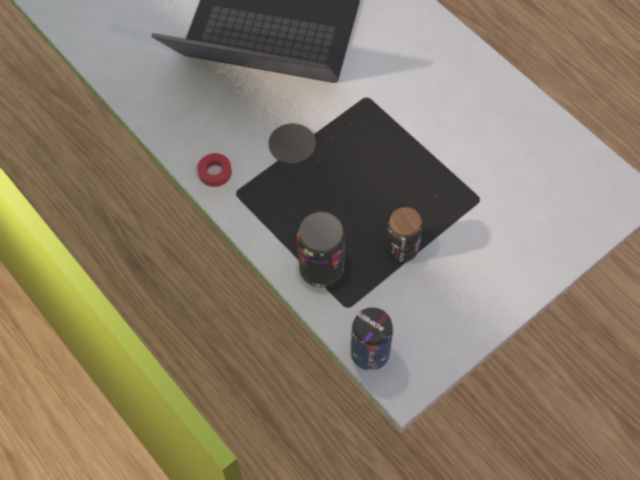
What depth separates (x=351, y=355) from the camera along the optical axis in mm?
1697

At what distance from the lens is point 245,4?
6.805 ft

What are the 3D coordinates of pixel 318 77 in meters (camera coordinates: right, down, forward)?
(-0.003, -0.323, 1.954)

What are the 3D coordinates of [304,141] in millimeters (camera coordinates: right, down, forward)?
(-30, -193, 1920)

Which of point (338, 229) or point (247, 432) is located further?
point (247, 432)

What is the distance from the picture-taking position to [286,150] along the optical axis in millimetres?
1911

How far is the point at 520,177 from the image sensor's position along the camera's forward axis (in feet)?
6.177

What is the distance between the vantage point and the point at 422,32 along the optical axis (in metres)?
2.051

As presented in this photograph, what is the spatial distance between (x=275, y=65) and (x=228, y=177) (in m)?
0.234

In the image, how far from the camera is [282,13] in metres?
2.062

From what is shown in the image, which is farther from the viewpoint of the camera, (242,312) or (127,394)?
(242,312)

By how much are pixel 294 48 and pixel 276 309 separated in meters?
0.760

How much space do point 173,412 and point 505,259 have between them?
863 mm

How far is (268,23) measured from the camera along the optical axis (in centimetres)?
204.8

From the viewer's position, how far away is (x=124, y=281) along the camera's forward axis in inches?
100.57

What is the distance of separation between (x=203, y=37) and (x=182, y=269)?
29.17 inches

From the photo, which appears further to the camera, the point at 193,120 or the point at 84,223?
the point at 84,223

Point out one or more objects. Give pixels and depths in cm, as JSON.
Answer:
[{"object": "coaster", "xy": [292, 143], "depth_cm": 191.8}]
